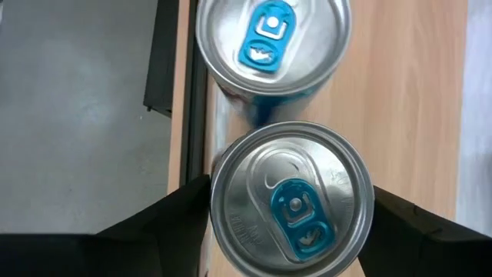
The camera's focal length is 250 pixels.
Query: Give the straight-line distance between the can at (x=274, y=41) and the tool tip. In m, please.
Result: 0.059 metres
